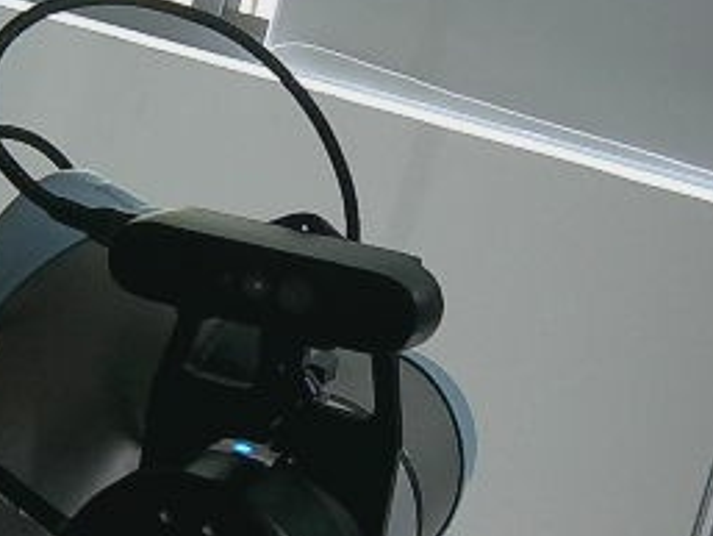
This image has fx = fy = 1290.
Q1. Estimate the distance between the camera and the spot at pixel <467, 181>. Give it in meters.
A1. 2.25 m

Q2. distance from camera to the spot at pixel <389, 287>, in meters?
A2. 0.34 m

Q3. I want to know how far the spot at pixel <345, 479> is from the camera. Give it in meters.
A3. 0.37 m

Q4. how far between the spot at pixel <389, 287> and the spot at pixel <467, 181>
Give it in meters.
A4. 1.93 m

